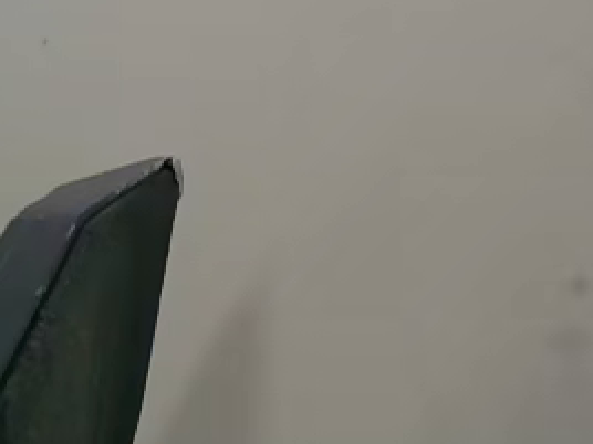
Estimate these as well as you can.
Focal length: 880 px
Let me know the depth of the surface at (69, 272). In mm, please.
75 mm.
Quick sanity check: the surface at (248, 294) more than 60 mm out from the camera?
Yes.
Depth reading at the surface at (100, 268), in mm?
81 mm.
Which of the surface at (63, 336) and the surface at (571, 385) is the camera farther from?
The surface at (571, 385).
